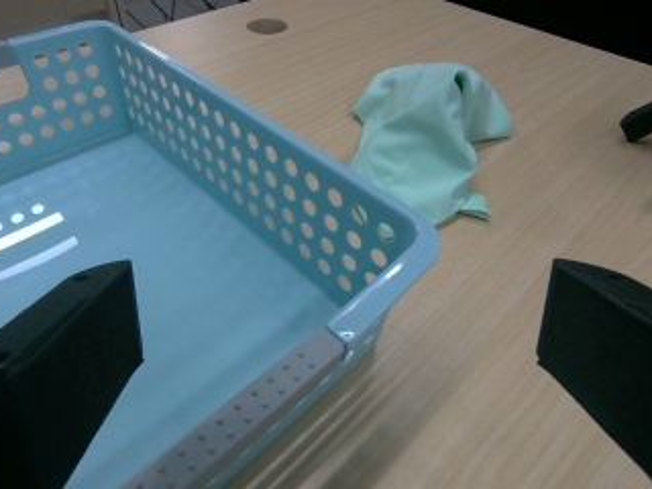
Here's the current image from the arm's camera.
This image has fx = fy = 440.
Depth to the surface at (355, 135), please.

Close to 36.9 cm.

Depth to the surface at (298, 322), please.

Close to 23.6 cm.

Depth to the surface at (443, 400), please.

Close to 21.4 cm.

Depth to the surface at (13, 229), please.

Close to 27.0 cm.

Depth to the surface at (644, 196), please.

Close to 33.7 cm.

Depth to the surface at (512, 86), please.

Close to 44.8 cm.

